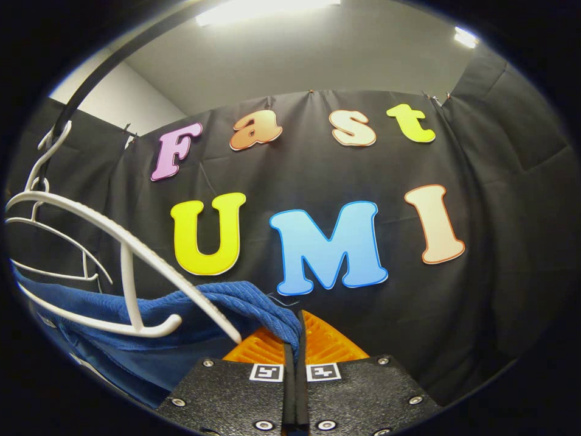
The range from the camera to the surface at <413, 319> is 18.5 inches.
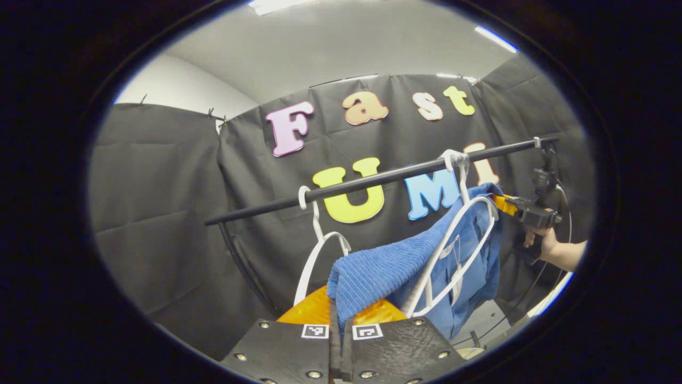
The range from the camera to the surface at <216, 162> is 34.4 inches.
